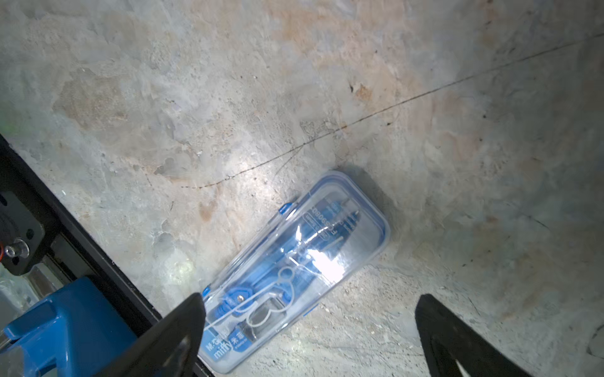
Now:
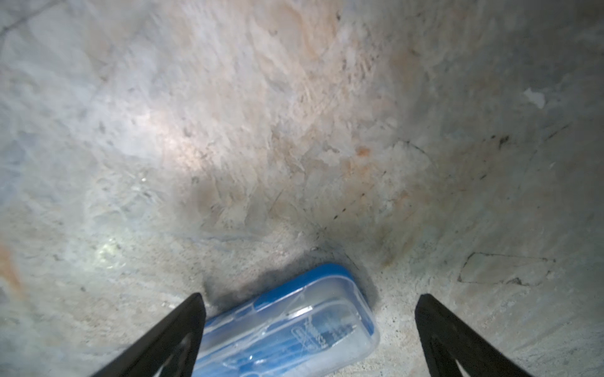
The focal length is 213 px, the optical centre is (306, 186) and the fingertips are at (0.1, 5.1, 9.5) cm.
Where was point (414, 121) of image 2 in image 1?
[535, 202]
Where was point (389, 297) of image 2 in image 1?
[508, 350]
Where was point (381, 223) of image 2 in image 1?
[503, 277]
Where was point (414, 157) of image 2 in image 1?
[536, 228]
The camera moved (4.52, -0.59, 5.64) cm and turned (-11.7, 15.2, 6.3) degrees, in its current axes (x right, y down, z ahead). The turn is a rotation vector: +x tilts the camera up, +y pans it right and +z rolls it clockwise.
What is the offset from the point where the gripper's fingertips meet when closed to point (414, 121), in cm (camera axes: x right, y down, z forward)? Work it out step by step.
Match in image 1: (535, 202)
Lens distortion: small
Corrected for the turn = (535, 202) rotated by (11.7, -15.2, -6.3) degrees = (439, 141)
Disparity in x = 439 − 414 = 25 px
Pixels from centre = 439 − 306 = 133 px
Depth = (focal length × move right − pixels from centre × move ahead) ÷ disparity = (213 × 4.52 − 133 × 5.64) ÷ 25 = (962.76 − 750.12) ÷ 25 = 212.64 ÷ 25 = 8.5 cm
Right of the camera ≈ 4.3 cm
Down from the camera ≈ -2.4 cm
Offset = (right, down, depth) − fingertips = (4.3, -2.4, 8.5) − (0.1, 5.1, 9.5) = (4.2, -7.5, -1.0) cm
Would closing now pinch that exact spot? no
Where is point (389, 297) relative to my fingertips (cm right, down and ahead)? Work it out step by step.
Match in image 1: (508, 350)
Lens distortion: small
Corrected for the turn = (508, 350) rotated by (11.7, -15.2, -6.3) degrees = (417, 255)
Disparity in y = 255 − 297 = -42 px
Pixels from centre = 255 − 186 = 69 px
Depth = (focal length × move down − pixels from centre × move ahead) ÷ disparity = (213 × (-0.59) − 69 × 5.64) ÷ (-42) = (-125.67 − 389.16) ÷ (-42) = -514.83 ÷ (-42) = 12.3 cm
Right of the camera ≈ 4.8 cm
Down from the camera ≈ 6.0 cm
Offset = (right, down, depth) − fingertips = (4.8, 6.0, 12.3) − (0.1, 5.1, 9.5) = (4.7, 0.9, 2.8) cm
Would closing now pinch that exact spot? no
